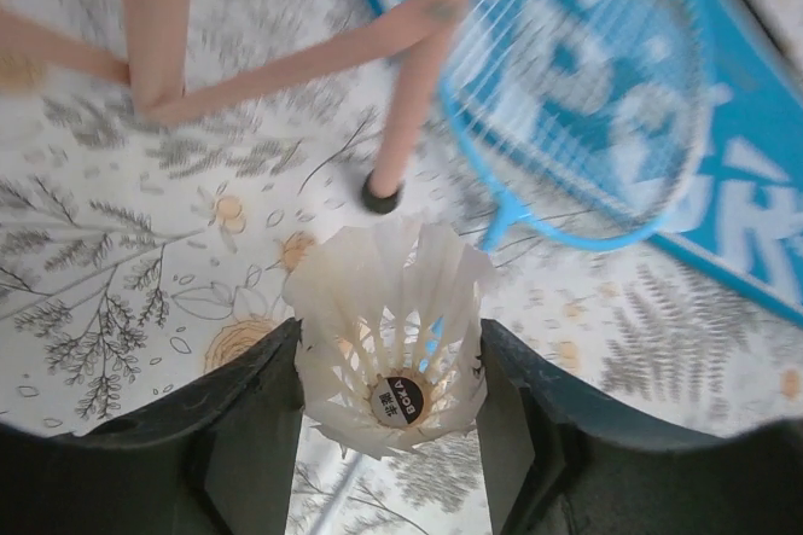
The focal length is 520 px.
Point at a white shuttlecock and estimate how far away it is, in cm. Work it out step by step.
Pixel: (395, 277)
Edges: (379, 225), (416, 443)
Size in pixels = sqrt((416 - 379)^2 + (443 - 225)^2) = 221 px
Real size ≈ 6.2 cm
Distance from the camera = focal length * real size / size in pixels = 520 * 6.2 / 221 = 14.6 cm
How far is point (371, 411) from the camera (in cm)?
13.8
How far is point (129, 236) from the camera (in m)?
0.220
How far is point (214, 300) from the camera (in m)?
0.230
